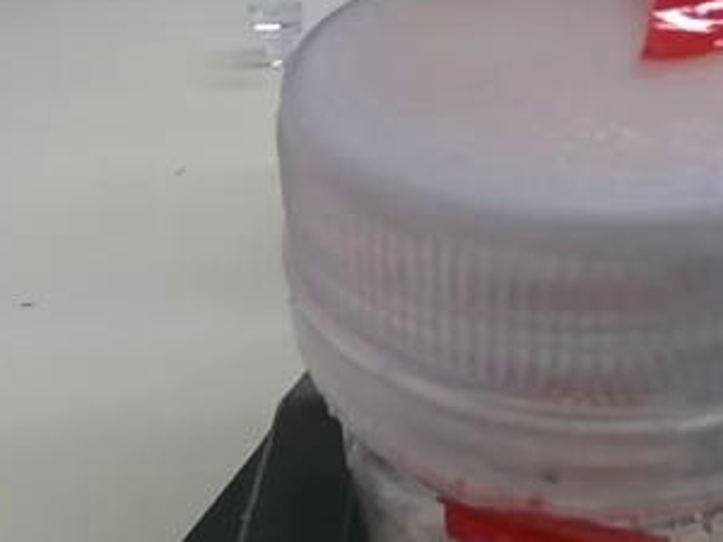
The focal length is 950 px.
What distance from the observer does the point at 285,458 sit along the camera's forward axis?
0.07 metres

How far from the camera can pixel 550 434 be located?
52 mm

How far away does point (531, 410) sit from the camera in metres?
0.05

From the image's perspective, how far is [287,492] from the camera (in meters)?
0.07

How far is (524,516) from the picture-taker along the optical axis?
0.180ft

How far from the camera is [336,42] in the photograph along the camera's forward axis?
0.06 meters

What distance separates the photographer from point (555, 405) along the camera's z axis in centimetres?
5.2
